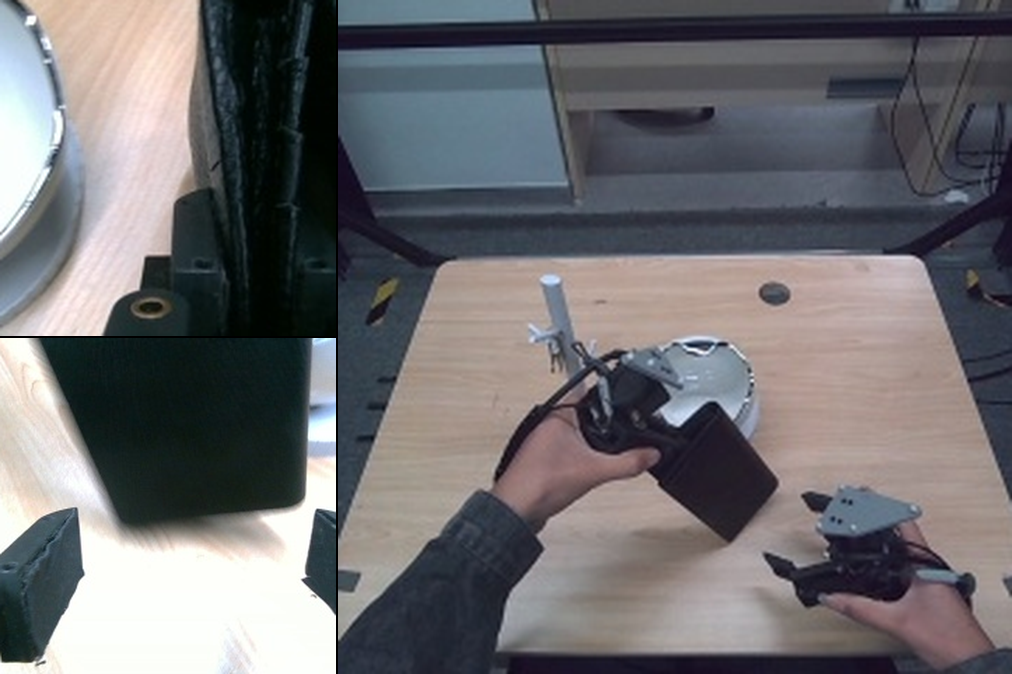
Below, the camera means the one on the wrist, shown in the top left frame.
Need the closer of the spot at (140, 192) and the spot at (235, 294) to the camera. Reply in plain English. Answer: Between the spot at (140, 192) and the spot at (235, 294), the lens is nearest to the spot at (235, 294).
Which of the spot at (25, 242) and the spot at (219, 111) is at the front, depth-wise? Reply in plain English. Answer: Out of the spot at (25, 242) and the spot at (219, 111), closest to the camera is the spot at (219, 111).
depth of the spot at (158, 163)
(Unit: mm) Roughly is fine. Reply in plain English. Answer: Looking through the camera, the spot at (158, 163) is about 278 mm away.
Which one is more distant from the lens: the spot at (82, 199) or the spot at (321, 158)? Reply in plain English. Answer: Comparing the spot at (82, 199) with the spot at (321, 158), the object at greater depth is the spot at (82, 199).
Now find how far the spot at (158, 163) is from the spot at (235, 294). (Unit: mm) Roughly is fine. Reply in plain English. Answer: The straight-line distance between the spot at (235, 294) and the spot at (158, 163) is 199 mm.
Measure how far the spot at (25, 242) and the spot at (82, 199) are from each other. (Unit: mm) Roughly is fine. Reply in plain English. Answer: The spot at (82, 199) lies at a distance from the spot at (25, 242) of about 37 mm.
